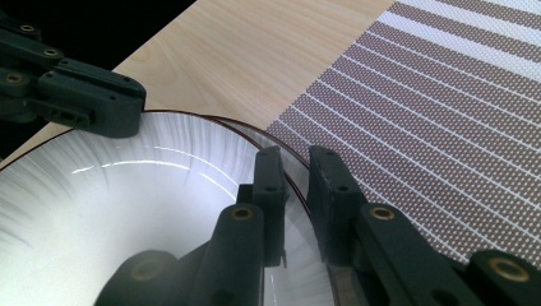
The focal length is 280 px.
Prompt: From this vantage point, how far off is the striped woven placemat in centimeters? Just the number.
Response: 15.3

